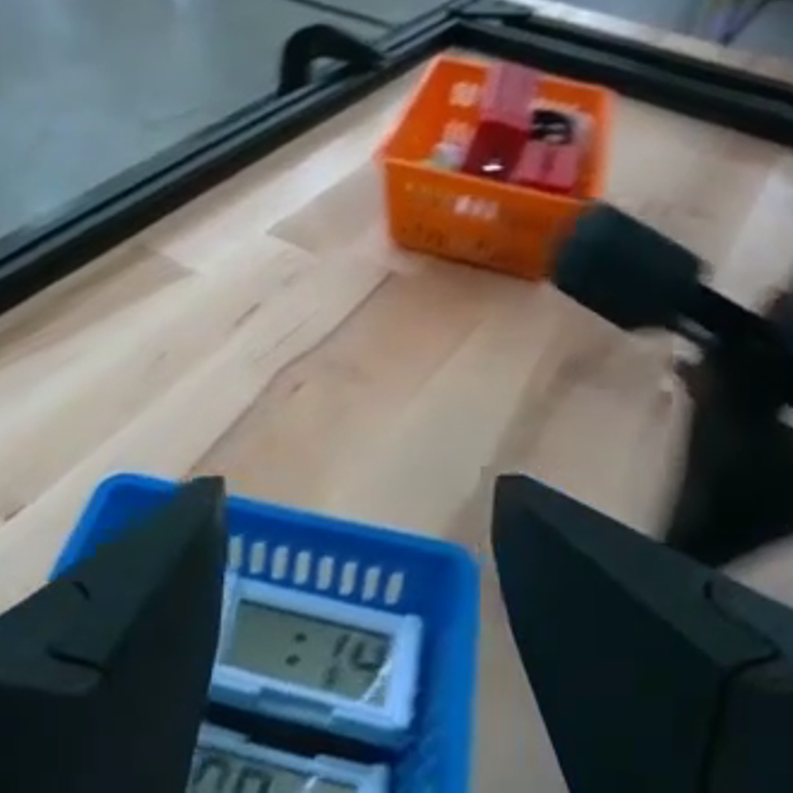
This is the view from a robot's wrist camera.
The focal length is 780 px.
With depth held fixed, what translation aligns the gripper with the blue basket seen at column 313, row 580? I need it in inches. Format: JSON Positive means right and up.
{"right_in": -0.2, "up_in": -3.4}

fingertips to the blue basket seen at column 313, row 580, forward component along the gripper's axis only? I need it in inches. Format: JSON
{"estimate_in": 4.1}

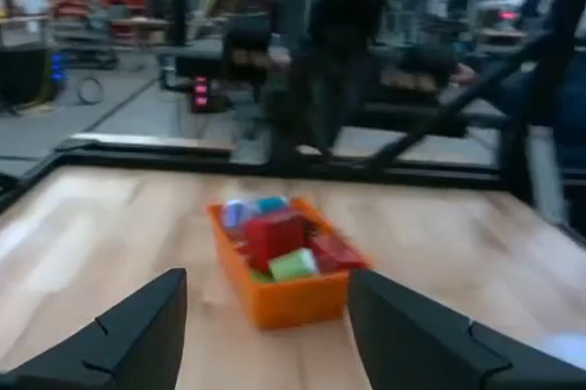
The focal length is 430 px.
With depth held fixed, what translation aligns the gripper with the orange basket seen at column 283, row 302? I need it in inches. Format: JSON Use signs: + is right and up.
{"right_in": 1.3, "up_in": -5.5}

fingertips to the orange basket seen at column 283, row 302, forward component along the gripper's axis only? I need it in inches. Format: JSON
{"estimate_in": 8.3}

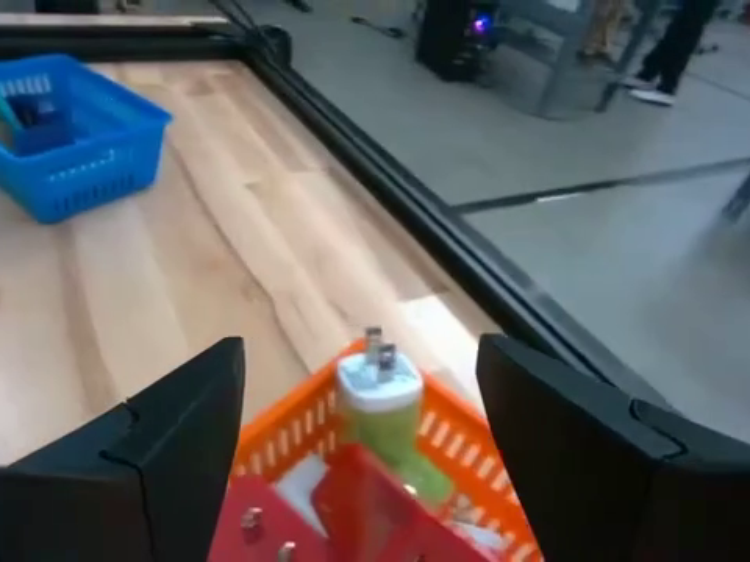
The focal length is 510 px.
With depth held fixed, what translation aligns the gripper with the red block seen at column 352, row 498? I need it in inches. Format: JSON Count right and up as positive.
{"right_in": -0.1, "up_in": -2.7}

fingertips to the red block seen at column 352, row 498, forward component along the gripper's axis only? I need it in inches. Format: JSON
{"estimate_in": 1.3}

